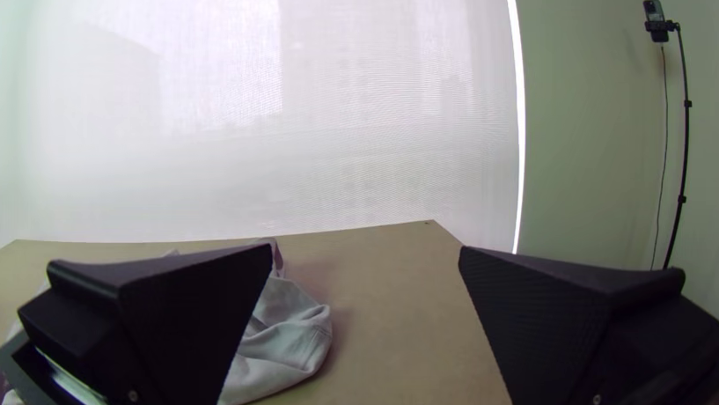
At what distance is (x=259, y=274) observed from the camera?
97 millimetres

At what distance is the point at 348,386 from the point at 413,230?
0.362 m

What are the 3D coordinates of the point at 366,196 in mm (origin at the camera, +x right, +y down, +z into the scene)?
(14, -11, 598)

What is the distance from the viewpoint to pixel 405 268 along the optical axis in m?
0.414

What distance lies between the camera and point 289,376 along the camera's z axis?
216 mm

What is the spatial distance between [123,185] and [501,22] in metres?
0.927

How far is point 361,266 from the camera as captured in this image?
42.8 cm

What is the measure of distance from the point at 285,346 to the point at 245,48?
0.503 meters

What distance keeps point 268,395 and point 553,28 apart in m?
0.795

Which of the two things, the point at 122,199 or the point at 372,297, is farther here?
the point at 122,199

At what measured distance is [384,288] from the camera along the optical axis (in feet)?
1.211

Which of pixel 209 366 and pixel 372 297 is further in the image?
pixel 372 297

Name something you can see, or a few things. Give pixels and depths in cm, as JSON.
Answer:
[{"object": "shirt", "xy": [284, 337], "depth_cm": 26.1}]

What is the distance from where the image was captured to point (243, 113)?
0.520m

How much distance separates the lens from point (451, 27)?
54.3 cm

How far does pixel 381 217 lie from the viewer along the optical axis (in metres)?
0.612

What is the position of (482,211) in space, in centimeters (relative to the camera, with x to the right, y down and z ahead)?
(28.8, 2.5, 67.0)

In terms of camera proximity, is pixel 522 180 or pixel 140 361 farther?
pixel 522 180
